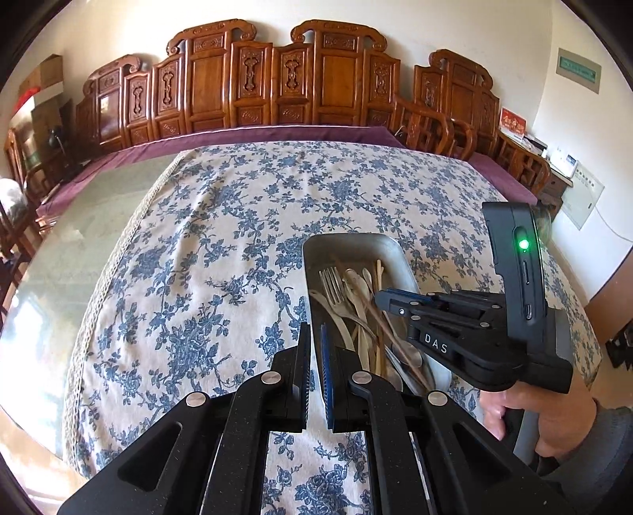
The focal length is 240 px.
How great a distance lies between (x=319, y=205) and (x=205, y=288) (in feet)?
0.785

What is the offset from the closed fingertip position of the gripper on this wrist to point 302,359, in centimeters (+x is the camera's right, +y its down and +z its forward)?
(-0.5, 0.1, -3.9)

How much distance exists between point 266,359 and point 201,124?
1.343m

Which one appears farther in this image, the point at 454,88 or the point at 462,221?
the point at 454,88

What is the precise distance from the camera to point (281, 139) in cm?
95.4

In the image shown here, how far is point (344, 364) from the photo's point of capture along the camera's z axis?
89 mm

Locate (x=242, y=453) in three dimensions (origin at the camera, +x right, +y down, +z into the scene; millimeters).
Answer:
(-19, 46, 46)

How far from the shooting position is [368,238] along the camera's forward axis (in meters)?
0.305

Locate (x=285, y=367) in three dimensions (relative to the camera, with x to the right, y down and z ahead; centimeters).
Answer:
(-1.2, 3.8, 9.0)

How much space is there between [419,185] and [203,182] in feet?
1.632

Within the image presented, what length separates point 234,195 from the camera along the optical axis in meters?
0.439

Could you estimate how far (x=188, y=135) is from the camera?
1044 mm

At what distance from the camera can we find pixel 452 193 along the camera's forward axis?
1.724 feet

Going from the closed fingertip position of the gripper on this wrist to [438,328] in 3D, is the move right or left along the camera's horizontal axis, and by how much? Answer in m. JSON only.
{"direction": "right", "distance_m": 0.082}

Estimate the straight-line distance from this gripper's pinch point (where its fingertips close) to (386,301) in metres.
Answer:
0.111

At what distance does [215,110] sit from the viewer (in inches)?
40.63

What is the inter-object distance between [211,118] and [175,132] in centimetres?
23.7

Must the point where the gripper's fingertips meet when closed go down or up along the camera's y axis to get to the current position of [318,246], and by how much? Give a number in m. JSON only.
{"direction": "up", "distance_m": 0.064}

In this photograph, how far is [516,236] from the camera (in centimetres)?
9.2

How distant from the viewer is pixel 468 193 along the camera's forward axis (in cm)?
54.0

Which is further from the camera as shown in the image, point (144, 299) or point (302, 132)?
point (302, 132)

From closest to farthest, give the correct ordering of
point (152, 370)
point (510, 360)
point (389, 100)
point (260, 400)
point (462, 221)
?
point (260, 400) < point (510, 360) < point (152, 370) < point (462, 221) < point (389, 100)

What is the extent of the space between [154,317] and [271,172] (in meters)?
0.383

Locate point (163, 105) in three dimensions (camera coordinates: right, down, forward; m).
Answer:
(-0.864, -0.932, 0.941)

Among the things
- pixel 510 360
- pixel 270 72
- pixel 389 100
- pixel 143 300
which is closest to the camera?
pixel 510 360

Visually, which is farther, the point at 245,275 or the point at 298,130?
the point at 298,130

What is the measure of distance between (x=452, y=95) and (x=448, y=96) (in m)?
0.039
